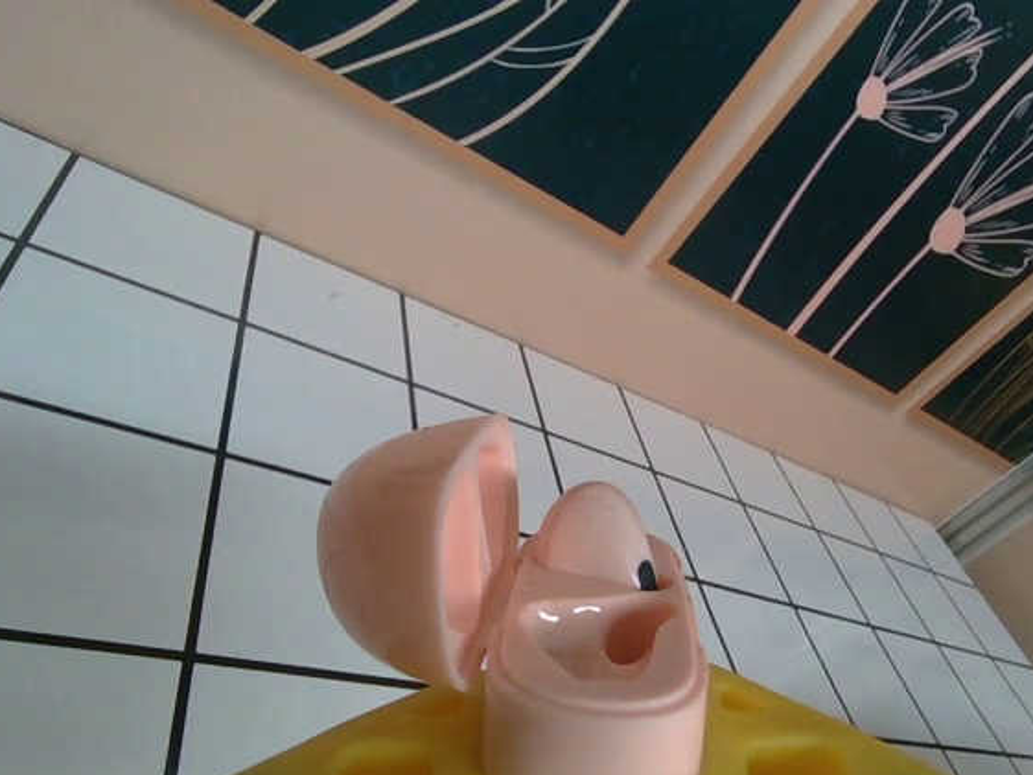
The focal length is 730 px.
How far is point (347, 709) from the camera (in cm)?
27.3
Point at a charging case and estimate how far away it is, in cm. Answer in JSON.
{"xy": [586, 691], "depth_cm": 6.0}
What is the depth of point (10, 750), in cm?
20.4
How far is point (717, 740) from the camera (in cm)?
6.9
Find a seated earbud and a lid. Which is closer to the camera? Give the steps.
Seated earbud: at (595, 525), depth: about 8.3 cm
Lid: at (411, 571), depth: about 6.2 cm
Depths: 6.2 < 8.3
Closer to the camera: lid
